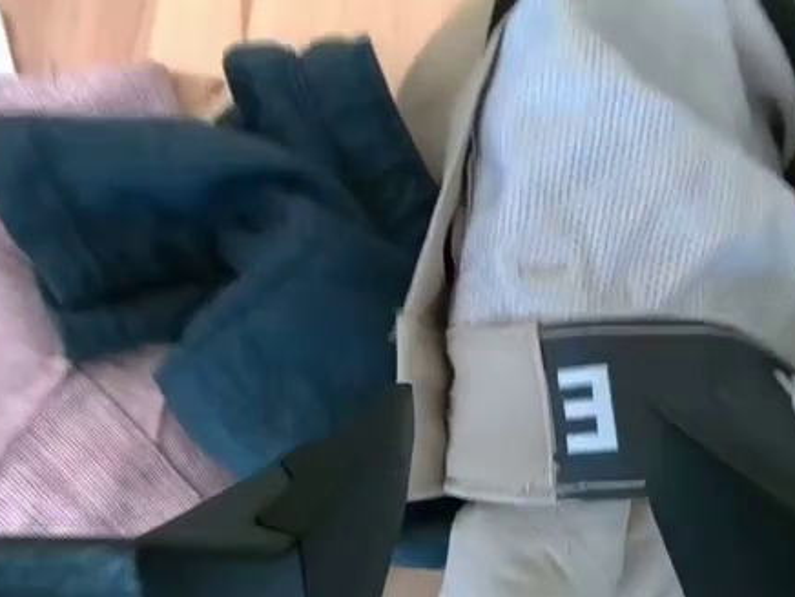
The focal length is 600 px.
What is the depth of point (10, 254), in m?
0.21
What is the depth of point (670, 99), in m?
0.16
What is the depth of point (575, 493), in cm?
15.3
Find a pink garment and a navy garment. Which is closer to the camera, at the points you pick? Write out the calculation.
Pink garment: at (39, 446), depth ≈ 19.2 cm
Navy garment: at (221, 240), depth ≈ 21.4 cm
Comparison: 19.2 < 21.4
Closer: pink garment
